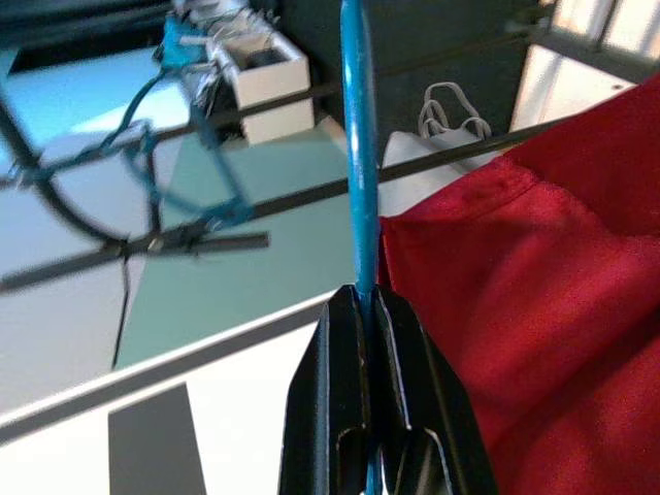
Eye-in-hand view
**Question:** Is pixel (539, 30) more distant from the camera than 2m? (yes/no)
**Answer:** No.

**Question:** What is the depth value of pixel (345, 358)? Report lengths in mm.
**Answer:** Pixel (345, 358) sits about 77mm away.

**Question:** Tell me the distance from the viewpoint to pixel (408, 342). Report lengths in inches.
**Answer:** I'd say 3in.

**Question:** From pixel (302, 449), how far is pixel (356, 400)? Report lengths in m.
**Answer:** approx 0.01m

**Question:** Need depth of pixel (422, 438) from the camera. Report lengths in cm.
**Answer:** Pixel (422, 438) sits about 7cm away.

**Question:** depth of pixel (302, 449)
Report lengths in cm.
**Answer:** Pixel (302, 449) sits about 6cm away.

